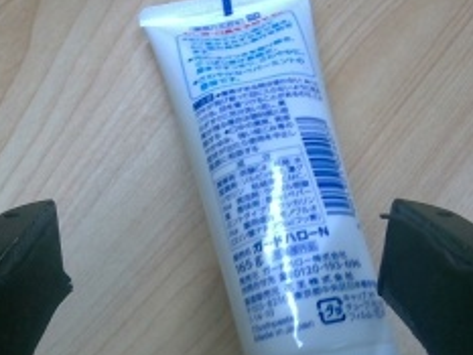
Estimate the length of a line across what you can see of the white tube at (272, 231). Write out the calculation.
True size ≈ 3.9 cm
Opposite edges: (215, 246), (355, 211)
Size in pixels = √((355 − 215)² + (246 − 211)²) = 144 px
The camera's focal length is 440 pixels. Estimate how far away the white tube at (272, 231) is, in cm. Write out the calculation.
Depth = focal length × true size ÷ size in pixels = 440 × 3.9 ÷ 144 = 11.9 cm
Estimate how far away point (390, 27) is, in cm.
16.0
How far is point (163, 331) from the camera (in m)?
0.145
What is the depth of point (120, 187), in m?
0.158
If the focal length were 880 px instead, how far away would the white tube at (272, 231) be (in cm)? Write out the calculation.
Depth = focal length × true size ÷ size in pixels = 880 × 3.9 ÷ 144 = 23.8 cm
